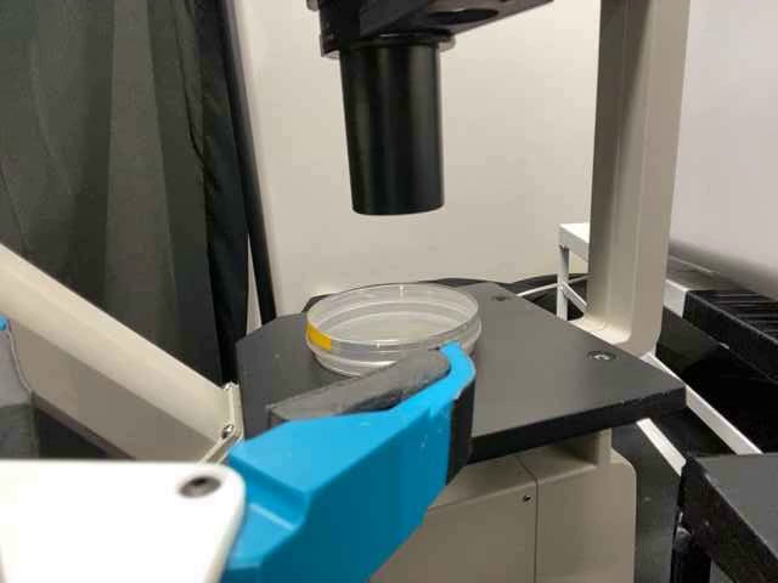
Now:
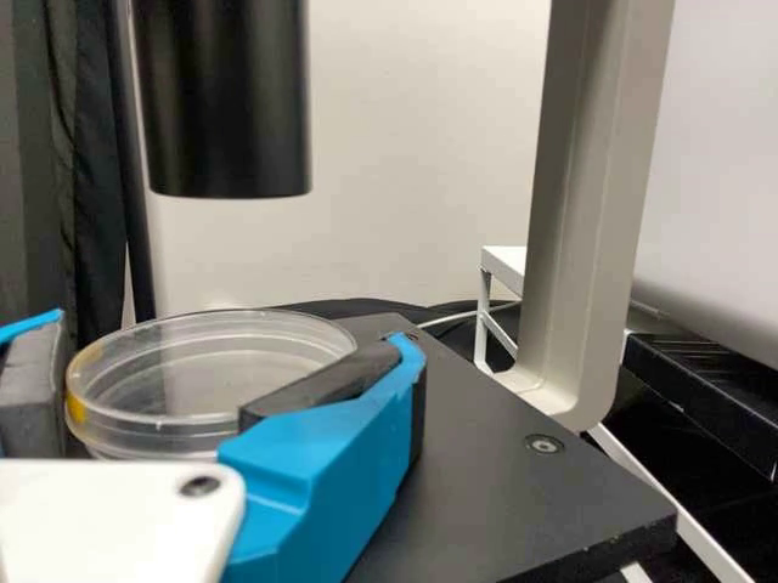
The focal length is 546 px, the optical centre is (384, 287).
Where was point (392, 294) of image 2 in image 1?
[480, 274]
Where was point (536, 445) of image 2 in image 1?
[597, 357]
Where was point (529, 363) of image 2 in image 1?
[595, 312]
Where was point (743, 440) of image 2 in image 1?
[775, 365]
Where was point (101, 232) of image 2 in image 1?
[228, 235]
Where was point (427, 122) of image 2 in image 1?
[505, 111]
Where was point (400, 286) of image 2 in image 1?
[487, 265]
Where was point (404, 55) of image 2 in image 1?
[480, 51]
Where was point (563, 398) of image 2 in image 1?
[621, 333]
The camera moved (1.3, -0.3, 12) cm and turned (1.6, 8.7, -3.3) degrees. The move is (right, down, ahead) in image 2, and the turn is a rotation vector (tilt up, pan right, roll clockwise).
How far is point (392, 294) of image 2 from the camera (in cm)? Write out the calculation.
Same point in image 1: (480, 274)
Lens distortion: small
Without the rotation = (480, 274) rotated by (-1.6, -8.7, 3.3) degrees = (396, 292)
Parallax in x = 396 − 392 = 4 px, too small to triangulate
Depth ≈ 123.7 cm
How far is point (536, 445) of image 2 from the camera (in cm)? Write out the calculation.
Same point in image 1: (597, 357)
Lens distortion: small
Without the rotation = (597, 357) rotated by (-1.6, -8.7, 3.3) degrees = (502, 378)
Parallax in y = 378 − 445 = -67 px
Pixels from centre = 378 − 287 = 91 px
Depth = (focal length × move down − pixels from centre × move ahead) / parallax = (546 × (-0.3) − 91 × 12) / (-67) = (-163.8 − 1092) / (-67) = -1255.8 / (-67) = 18.7 cm
